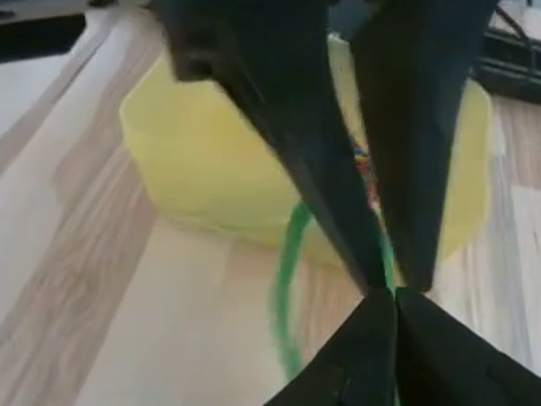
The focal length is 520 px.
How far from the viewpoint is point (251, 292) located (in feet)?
0.916

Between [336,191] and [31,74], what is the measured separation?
319 millimetres

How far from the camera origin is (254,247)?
299 mm

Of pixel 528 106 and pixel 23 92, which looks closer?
pixel 23 92

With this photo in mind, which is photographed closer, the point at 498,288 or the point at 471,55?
the point at 471,55

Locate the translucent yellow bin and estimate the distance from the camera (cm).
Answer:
(201, 151), 25.3 cm

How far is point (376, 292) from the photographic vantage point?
0.101m

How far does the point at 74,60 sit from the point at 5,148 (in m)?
0.092

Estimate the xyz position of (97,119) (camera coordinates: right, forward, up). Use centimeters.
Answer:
(-10.7, 35.1, 5.2)

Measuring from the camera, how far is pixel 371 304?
9.4cm

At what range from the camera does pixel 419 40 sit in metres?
0.107

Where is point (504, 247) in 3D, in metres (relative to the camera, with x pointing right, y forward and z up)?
(0.150, 0.316, -0.029)

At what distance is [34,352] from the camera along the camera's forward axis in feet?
0.820

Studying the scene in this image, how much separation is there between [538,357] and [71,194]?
27.5 cm

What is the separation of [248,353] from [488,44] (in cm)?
34.7

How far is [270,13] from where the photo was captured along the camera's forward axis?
0.098 meters

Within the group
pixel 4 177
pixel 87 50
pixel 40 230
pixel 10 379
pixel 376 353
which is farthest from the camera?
pixel 87 50

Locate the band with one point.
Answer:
(286, 288)

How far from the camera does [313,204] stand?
0.394 feet
